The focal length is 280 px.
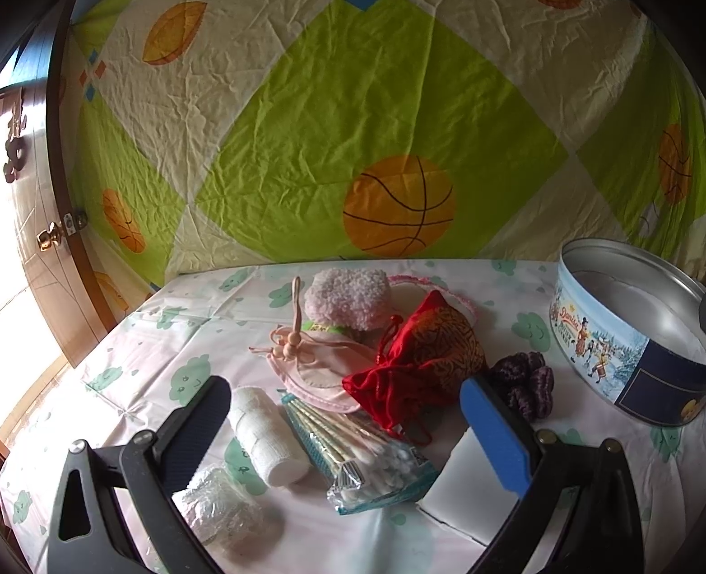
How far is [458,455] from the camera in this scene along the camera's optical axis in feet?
0.378

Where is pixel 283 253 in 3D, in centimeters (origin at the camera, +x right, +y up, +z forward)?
(-10.8, 5.2, 41.5)

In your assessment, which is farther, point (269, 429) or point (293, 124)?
point (293, 124)

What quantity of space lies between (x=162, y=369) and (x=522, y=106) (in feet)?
1.692

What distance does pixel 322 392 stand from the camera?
6.36 inches

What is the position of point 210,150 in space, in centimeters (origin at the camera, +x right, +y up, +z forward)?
(-20.0, 19.8, 32.0)

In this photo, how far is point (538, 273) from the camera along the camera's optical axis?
0.326 m

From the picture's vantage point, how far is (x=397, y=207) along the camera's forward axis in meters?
0.337

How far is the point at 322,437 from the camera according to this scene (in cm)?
14.1

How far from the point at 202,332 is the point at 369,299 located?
221mm

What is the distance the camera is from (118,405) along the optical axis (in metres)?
0.189

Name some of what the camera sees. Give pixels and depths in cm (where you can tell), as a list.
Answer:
- cord (296, 315)
- red drawstring pouch (425, 357): 16.5 cm
- white gauze roll (262, 436): 14.2 cm
- fluffy pink puff (348, 298): 20.9 cm
- wooden door (32, 244)
- purple scrunchie (526, 384): 15.5 cm

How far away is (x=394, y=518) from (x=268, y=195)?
14.73 inches

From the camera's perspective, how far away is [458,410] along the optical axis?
0.175 metres

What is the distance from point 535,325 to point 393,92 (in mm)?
298

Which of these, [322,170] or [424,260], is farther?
[424,260]

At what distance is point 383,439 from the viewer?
13.5 centimetres

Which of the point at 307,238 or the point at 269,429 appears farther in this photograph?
the point at 307,238
